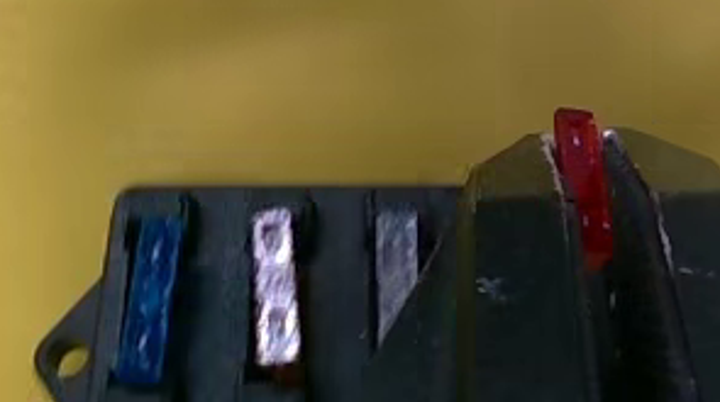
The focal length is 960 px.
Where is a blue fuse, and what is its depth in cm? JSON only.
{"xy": [157, 261], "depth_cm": 12.4}
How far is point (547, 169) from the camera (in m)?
0.09
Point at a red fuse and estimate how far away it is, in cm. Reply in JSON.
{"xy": [579, 144], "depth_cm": 9.6}
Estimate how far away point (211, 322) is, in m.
0.12
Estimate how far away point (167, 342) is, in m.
0.12
